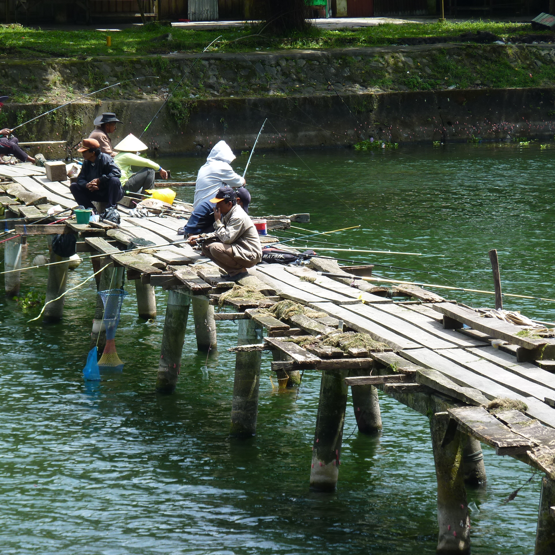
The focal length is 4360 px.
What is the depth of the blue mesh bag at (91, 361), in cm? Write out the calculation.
Opposite edges: (93, 346), (98, 381)
Real size ≈ 32.6 cm
Size in the image = √((98 - 93)² + (381 - 346)²) = 35 px
Depth = focal length × real size / size in the image = 4360 × 32.6 / 35 = 4061.0 cm
